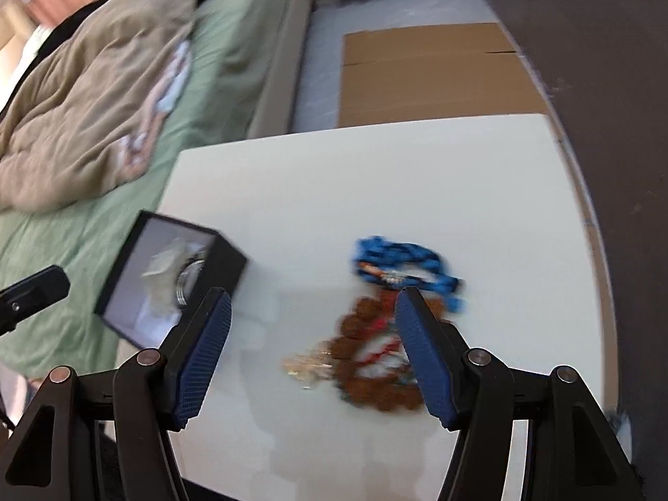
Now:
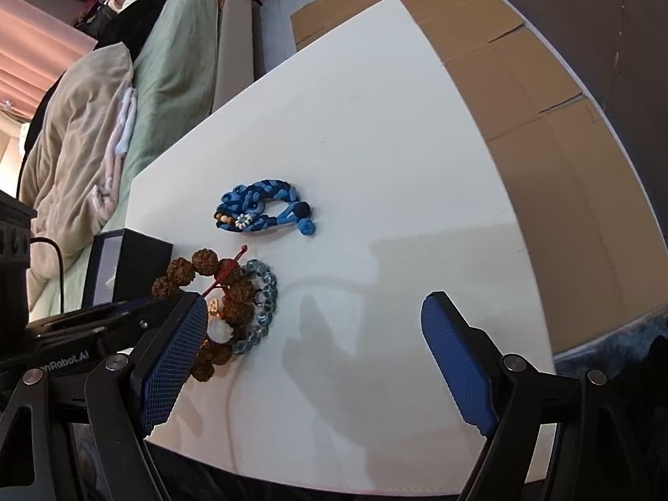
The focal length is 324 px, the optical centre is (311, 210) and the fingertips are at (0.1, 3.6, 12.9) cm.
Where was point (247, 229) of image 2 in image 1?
[397, 287]
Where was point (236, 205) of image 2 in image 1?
[377, 257]
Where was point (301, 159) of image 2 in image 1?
[439, 230]
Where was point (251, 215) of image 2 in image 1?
[400, 274]
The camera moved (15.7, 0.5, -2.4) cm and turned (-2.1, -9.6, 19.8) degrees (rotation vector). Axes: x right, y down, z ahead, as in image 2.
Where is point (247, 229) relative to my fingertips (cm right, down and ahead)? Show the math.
Same point in image 1: (397, 287)
Lens distortion: small
With the camera's turn undone = (397, 287) rotated by (2.1, 9.6, -19.8) degrees = (477, 234)
Parallax in x = 477 − 247 = 230 px
Pixels from centre = 477 − 311 = 166 px
Depth = (focal length × move right − pixels from centre × move ahead) ÷ parallax = (324 × 15.7 − 166 × (-2.4)) ÷ 230 = (5086.8 − (-398.4)) ÷ 230 = 5485.2 ÷ 230 = 23.8 cm
Right of the camera = (x − centre x) × depth ÷ focal length = (247 − 311) × 23.8 ÷ 324 = -4.7 cm
Down from the camera = (y − centre y) × depth ÷ focal length = (229 − 210) × 23.8 ÷ 324 = 1.4 cm
Offset = (right, down, depth) − fingertips = (-4.7, 1.4, 23.8) − (0.1, 3.6, 12.9) = (-4.8, -2.2, 10.9) cm
If I closed now, would that point be between the fingertips? no
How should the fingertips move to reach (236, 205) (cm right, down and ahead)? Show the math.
Same point in image 1: (377, 257)
Lens distortion: small
With the camera's turn undone = (377, 257) rotated by (2.1, 9.6, -19.8) degrees = (446, 211)
Parallax in x = 446 − 236 = 210 px
Pixels from centre = 446 − 311 = 135 px
Depth = (focal length × move right − pixels from centre × move ahead) ÷ parallax = (324 × 15.7 − 135 × (-2.4)) ÷ 210 = (5086.8 − (-324)) ÷ 210 = 5410.8 ÷ 210 = 25.8 cm
Right of the camera = (x − centre x) × depth ÷ focal length = (236 − 311) × 25.8 ÷ 324 = -6.0 cm
Down from the camera = (y − centre y) × depth ÷ focal length = (205 − 210) × 25.8 ÷ 324 = -0.4 cm
Offset = (right, down, depth) − fingertips = (-6.0, -0.4, 25.8) − (0.1, 3.6, 12.9) = (-6.1, -4.0, 12.9) cm
If I closed now, would that point be between the fingertips? no
